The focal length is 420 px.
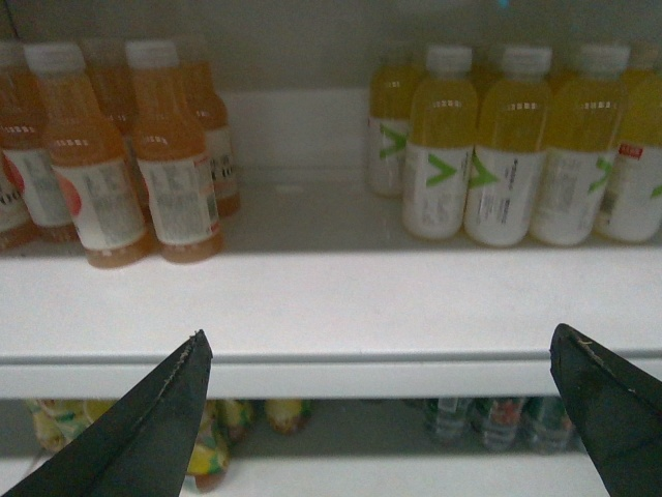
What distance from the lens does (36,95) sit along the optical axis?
1.282 ft

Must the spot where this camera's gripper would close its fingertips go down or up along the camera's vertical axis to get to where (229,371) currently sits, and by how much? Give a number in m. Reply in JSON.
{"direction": "down", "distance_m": 0.059}

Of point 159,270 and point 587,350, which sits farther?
point 159,270

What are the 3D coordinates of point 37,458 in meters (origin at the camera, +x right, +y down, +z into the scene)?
(-0.397, 0.256, 0.536)

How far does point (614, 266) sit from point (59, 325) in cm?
50.0

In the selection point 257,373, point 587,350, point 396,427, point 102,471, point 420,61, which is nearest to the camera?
point 102,471

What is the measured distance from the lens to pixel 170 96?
1.145 ft

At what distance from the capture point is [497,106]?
372mm

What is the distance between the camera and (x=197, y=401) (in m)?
0.09

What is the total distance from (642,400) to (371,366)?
240 mm

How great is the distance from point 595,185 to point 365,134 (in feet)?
0.93

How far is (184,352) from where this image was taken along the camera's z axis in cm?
8.8

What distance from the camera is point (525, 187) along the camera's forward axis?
391 mm

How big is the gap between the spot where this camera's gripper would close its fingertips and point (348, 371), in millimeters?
215

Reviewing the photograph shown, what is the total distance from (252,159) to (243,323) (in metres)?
0.31

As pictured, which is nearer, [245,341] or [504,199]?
[245,341]

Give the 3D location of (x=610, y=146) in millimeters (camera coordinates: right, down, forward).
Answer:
(244, -105, 375)

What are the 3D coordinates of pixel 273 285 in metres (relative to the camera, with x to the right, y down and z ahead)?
(-0.064, 0.022, 0.381)

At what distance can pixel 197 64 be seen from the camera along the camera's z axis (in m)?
0.43

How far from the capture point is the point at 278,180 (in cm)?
58.9

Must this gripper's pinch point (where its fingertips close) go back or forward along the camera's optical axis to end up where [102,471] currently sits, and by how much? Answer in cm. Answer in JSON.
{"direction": "back", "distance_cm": 3.9}

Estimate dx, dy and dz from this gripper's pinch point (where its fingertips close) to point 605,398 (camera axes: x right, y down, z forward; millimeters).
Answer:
(44, 5, -18)

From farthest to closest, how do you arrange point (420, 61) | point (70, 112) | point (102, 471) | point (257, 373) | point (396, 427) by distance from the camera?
point (396, 427), point (420, 61), point (70, 112), point (257, 373), point (102, 471)

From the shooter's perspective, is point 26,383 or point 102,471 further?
point 26,383

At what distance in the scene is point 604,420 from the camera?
8.3 centimetres

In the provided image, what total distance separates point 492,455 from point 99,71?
2.117 ft

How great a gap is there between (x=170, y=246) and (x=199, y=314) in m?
0.09
